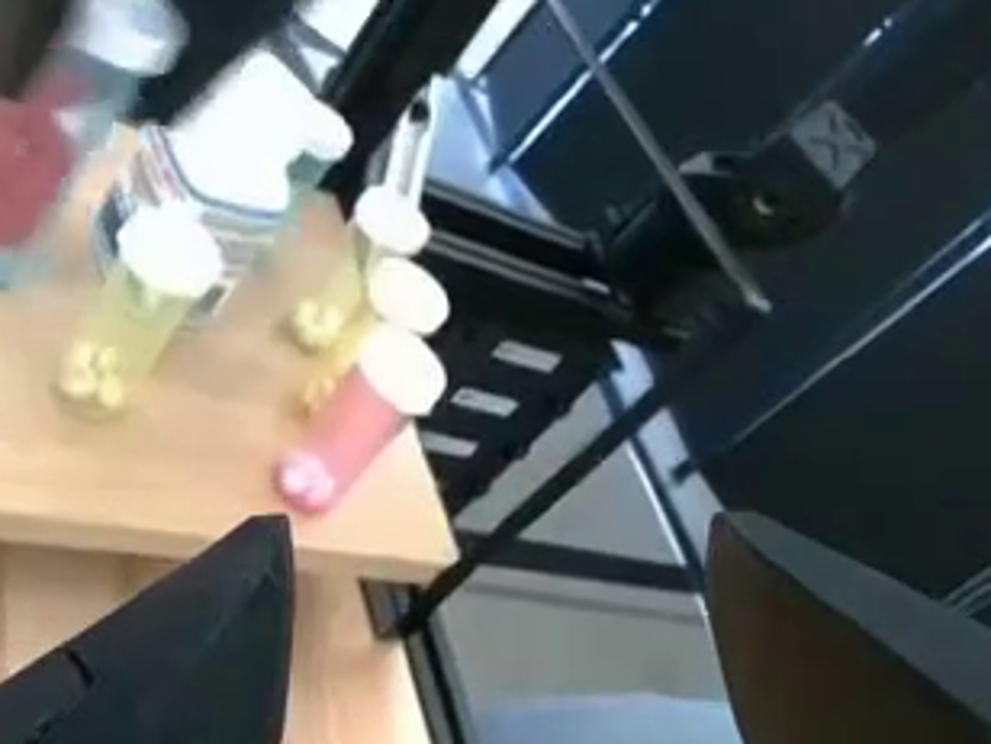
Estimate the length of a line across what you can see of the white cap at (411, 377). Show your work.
Real size ≈ 2.7 cm
Endpoints: (369, 335), (437, 404)
Size in the image = √((437 − 369)² + (404 − 335)²) = 97 px
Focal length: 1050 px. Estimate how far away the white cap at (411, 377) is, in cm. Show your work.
Distance = focal length × real size ÷ size in the image = 1050 × 2.7 ÷ 97 = 29.2 cm
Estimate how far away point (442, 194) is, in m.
0.58
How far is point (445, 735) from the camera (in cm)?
35.5
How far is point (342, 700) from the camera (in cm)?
34.1
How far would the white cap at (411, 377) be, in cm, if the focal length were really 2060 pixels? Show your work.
Distance = focal length × real size ÷ size in the image = 2060 × 2.7 ÷ 97 = 57.3 cm
